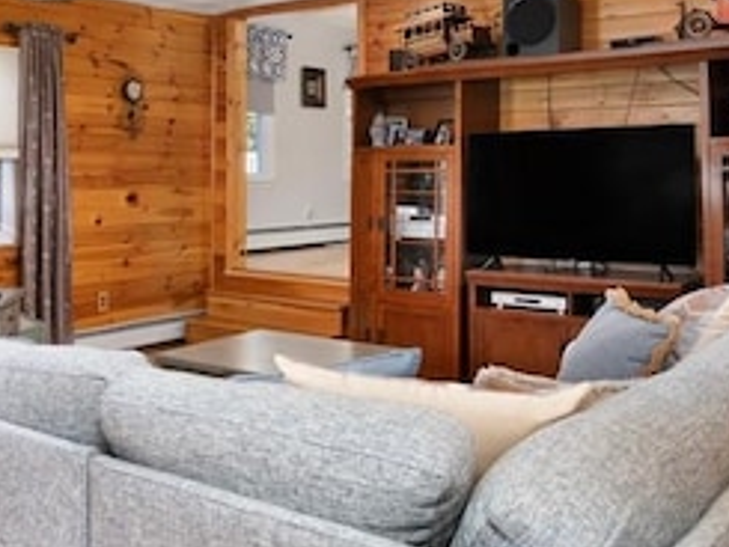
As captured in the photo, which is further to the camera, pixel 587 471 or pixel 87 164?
pixel 87 164

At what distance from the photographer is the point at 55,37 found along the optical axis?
17.9ft

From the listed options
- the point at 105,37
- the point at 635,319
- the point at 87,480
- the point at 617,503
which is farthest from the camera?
the point at 105,37

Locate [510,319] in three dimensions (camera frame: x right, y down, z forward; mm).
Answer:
(743, 221, 5076)

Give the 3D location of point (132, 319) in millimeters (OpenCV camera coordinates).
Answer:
(-1599, 302, 6322)

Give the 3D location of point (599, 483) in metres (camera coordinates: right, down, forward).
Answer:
(0.30, 0.26, 1.29)

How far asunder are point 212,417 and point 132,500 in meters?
0.19

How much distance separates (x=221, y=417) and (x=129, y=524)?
0.78 feet

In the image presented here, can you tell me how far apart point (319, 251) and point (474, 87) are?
4180mm

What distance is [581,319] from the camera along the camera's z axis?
4846 mm

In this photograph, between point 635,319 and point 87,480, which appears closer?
point 87,480

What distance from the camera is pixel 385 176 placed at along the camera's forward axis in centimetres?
555

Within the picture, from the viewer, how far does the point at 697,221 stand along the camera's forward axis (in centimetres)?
473

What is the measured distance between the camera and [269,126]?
904cm

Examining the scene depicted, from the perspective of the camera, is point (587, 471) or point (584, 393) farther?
point (584, 393)

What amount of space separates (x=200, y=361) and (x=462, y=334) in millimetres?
1821

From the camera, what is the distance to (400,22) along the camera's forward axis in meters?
5.80

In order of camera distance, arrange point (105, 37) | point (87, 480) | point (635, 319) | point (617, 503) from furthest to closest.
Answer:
1. point (105, 37)
2. point (635, 319)
3. point (87, 480)
4. point (617, 503)

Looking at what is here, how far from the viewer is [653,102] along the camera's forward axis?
5049 millimetres

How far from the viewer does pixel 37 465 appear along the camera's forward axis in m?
1.70

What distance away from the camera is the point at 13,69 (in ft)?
17.5

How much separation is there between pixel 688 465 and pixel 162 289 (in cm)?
540

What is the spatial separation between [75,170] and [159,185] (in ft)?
2.38
